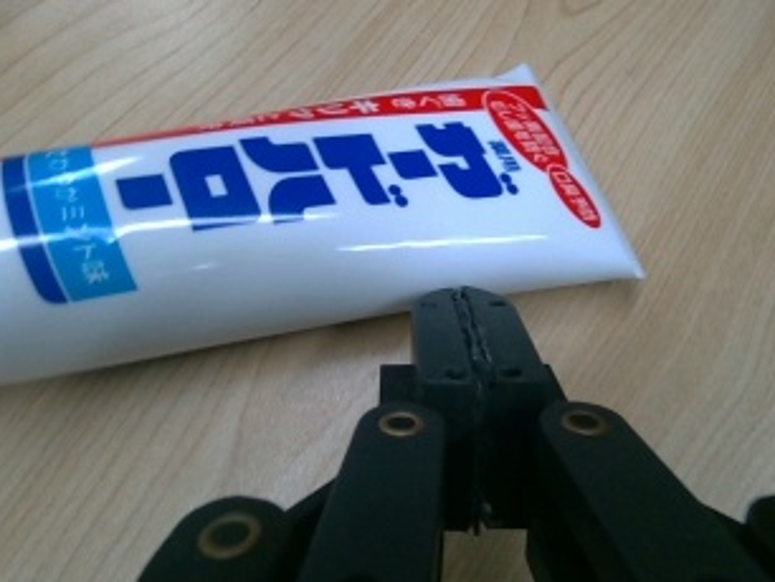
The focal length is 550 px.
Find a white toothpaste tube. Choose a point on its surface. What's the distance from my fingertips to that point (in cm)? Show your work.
Where the fingertips would meet: pixel (449, 313), depth ≈ 11.2 cm
White toothpaste tube: pixel (67, 259), depth ≈ 9.3 cm
Ahead = object depth − fingertip depth = 9.3 − 11.2 = -1.9 cm
Right of the fingertips ≈ -6.7 cm
Down from the fingertips ≈ -1.0 cm
Straight-line distance = √(ahead² + right² + down²) = √((-1.9)² + (-6.7)² + (-1.0)²) = 7.0 cm
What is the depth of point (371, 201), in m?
0.108
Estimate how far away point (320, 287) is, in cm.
10.6
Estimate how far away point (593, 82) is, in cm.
14.5
